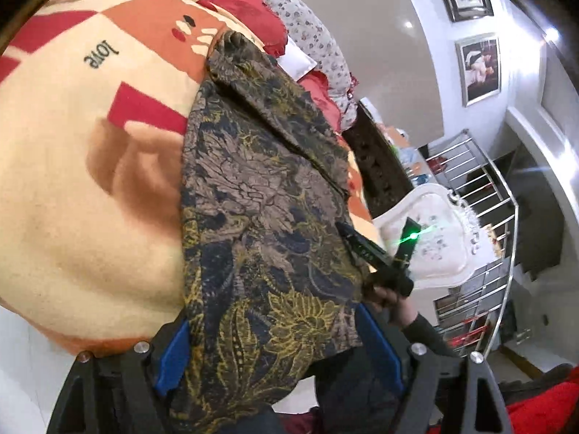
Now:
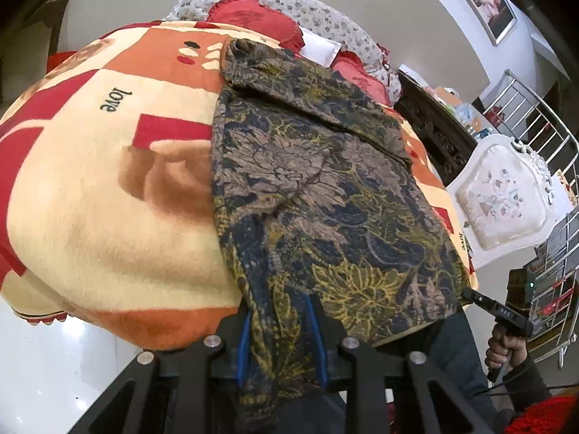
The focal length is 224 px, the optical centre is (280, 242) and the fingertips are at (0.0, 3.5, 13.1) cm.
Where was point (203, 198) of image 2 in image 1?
[172, 205]
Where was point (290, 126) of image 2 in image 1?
[256, 138]
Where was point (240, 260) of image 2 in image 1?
[202, 284]
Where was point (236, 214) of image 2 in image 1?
[208, 235]
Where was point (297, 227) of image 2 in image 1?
[257, 252]
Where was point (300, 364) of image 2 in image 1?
[258, 385]
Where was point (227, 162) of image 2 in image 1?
[199, 169]
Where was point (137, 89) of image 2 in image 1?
[125, 51]
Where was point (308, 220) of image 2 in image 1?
[264, 245]
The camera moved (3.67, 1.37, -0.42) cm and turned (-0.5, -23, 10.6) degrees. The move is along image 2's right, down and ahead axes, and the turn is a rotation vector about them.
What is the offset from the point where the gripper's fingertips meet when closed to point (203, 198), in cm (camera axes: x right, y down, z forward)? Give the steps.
In image 1: (172, 205)
Lens distortion: small
Without the rotation = (172, 205) rotated by (0.5, 23, -10.6) degrees = (264, 217)
Parallax in x = 264 - 203 = 61 px
Pixels from centre = 264 - 280 = -16 px
Depth = (focal length × move right - pixels from centre × move ahead) / parallax = (224 × 3.67 - (-16) × (-0.42)) / 61 = (822.08 - 6.72) / 61 = 815.36 / 61 = 13.4 cm
Right of the camera ≈ -4.9 cm
Down from the camera ≈ -2.7 cm
Offset = (right, down, depth) - fingertips = (-4.9, -2.7, 13.4) - (0.0, 3.5, 13.1) = (-4.9, -6.2, 0.3) cm
Between the fingers? no
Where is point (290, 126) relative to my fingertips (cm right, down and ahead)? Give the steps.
In image 1: (256, 138)
Lens distortion: too large to triangulate
Depth by eye ≈ 25.9 cm
Right of the camera ≈ 1.4 cm
Down from the camera ≈ -14.8 cm
Offset = (right, down, depth) - fingertips = (1.4, -14.8, 25.9) - (0.0, 3.5, 13.1) = (1.4, -18.3, 12.8) cm
Between the fingers? no
